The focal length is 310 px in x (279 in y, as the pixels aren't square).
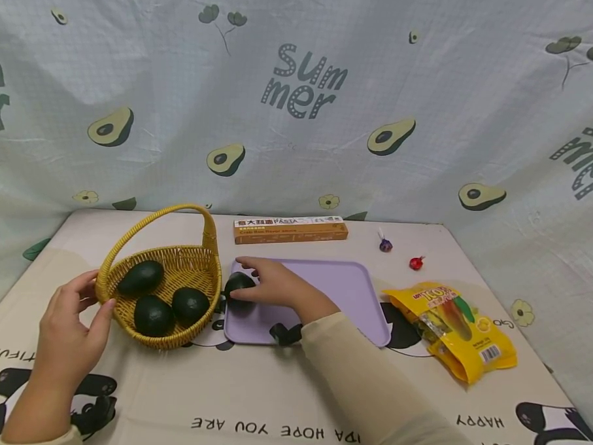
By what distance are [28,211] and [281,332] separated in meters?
0.56

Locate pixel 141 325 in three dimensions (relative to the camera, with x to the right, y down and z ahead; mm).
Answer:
(-249, 186, 478)

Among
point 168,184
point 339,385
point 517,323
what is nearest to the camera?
point 339,385

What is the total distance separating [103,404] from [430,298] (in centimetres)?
56.6

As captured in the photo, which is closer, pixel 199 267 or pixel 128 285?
pixel 128 285

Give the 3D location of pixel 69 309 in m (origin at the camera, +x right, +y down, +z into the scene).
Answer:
(-0.272, 0.116, 0.344)

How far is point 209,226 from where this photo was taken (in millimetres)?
560

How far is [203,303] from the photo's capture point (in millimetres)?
530

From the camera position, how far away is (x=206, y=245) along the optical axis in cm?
59.5

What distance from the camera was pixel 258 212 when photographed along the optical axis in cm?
84.0

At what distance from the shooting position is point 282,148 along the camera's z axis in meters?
0.70

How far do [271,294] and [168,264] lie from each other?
0.861 feet

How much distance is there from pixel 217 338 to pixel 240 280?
0.388 ft

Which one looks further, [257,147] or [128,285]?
[257,147]

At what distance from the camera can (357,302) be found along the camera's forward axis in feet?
2.11

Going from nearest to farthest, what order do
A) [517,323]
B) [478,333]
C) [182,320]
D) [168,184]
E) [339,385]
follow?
1. [339,385]
2. [182,320]
3. [478,333]
4. [517,323]
5. [168,184]

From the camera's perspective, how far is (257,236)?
72.9cm

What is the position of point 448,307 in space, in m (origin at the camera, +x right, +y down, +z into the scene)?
(0.272, 0.170, 0.610)

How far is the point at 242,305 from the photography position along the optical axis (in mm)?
603

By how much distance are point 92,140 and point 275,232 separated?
1.458 ft

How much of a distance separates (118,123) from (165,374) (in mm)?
516

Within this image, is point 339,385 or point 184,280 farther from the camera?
point 184,280

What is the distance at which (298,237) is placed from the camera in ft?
2.49
